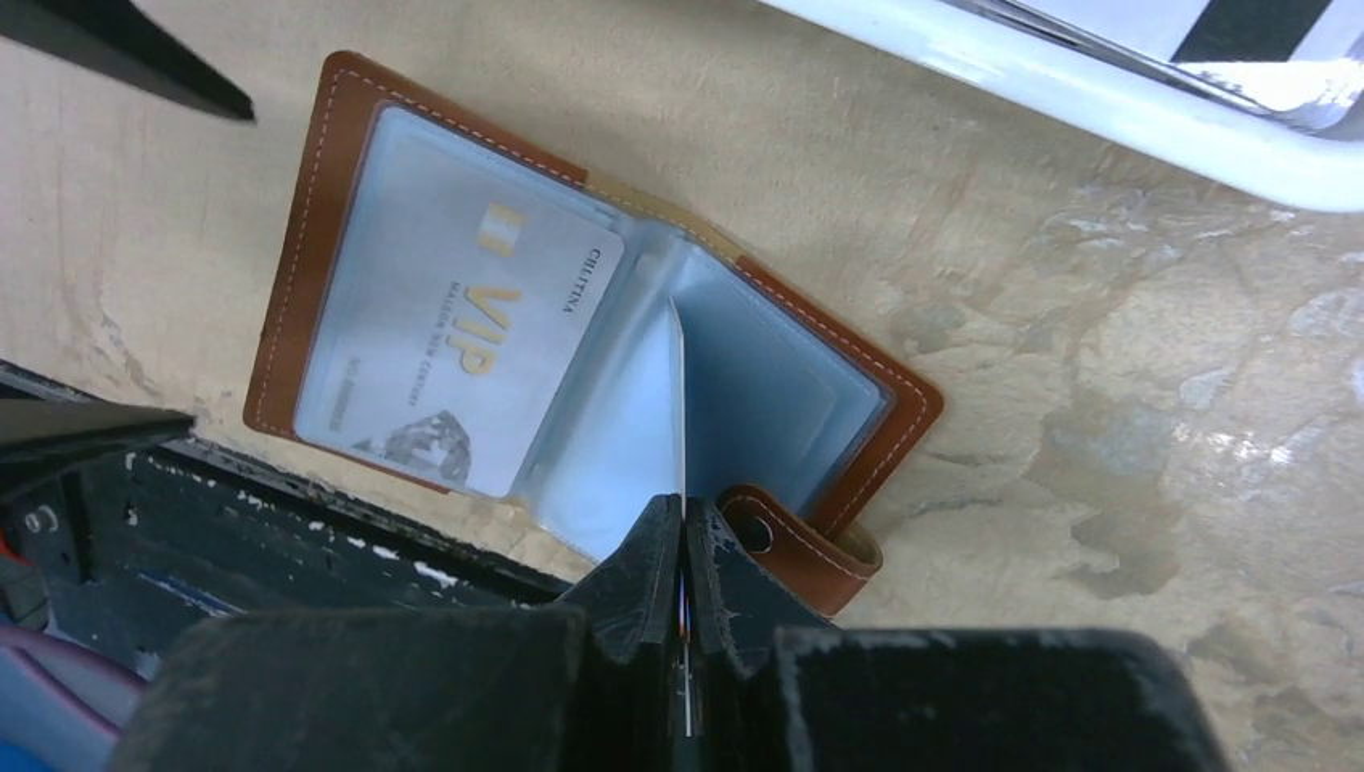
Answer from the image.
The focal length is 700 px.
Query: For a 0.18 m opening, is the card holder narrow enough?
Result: Yes
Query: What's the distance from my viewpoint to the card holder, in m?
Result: 0.175
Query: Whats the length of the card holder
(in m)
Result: 0.152
